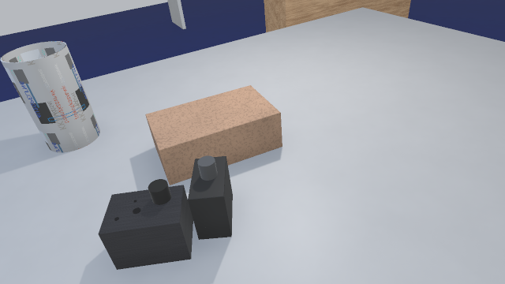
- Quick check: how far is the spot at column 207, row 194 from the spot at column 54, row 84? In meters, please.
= 0.358
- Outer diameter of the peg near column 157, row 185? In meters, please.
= 0.023
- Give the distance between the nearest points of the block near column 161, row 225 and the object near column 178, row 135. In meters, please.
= 0.079
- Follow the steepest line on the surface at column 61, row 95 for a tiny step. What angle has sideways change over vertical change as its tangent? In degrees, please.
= 0
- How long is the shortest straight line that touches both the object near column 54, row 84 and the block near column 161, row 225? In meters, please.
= 0.254
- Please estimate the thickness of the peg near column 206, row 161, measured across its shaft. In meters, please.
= 0.021
